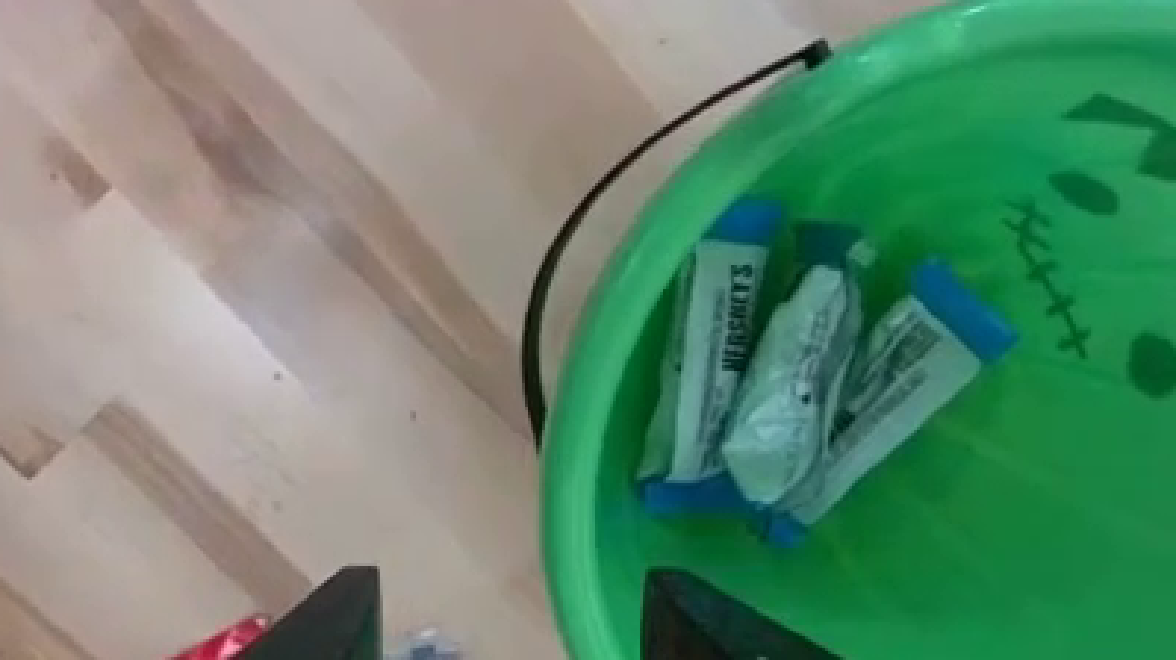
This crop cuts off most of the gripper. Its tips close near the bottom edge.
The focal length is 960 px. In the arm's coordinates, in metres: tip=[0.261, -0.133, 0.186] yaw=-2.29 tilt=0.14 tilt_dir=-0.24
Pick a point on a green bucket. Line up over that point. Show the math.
Green bucket: at (1159, 614)
Where the gripper would land: (530, 486)
Offset right in the image ~ 0.143 m
Offset up in the image ~ -0.040 m
Image right, in the arm's axes = (cos(yaw), sin(yaw)) = (cos(-2.29), sin(-2.29)) = (-0.659, -0.752)
Image up, in the arm's axes = (-sin(yaw), cos(yaw)) = (0.752, -0.659)
Move = offset right * image right + offset up * image up = 0.143 * (-0.659, -0.752) + (-0.040) * (0.752, -0.659) = (-0.124, -0.081) m
Target = tip + move = (0.261, -0.133) + (-0.124, -0.081) = (0.137, -0.214) m
Length of the move = sqrt((-0.124)**2 + (-0.081)**2) = 0.148 m
Already lined up (within 0.02 m)? 0.148 >= 0.02, so no
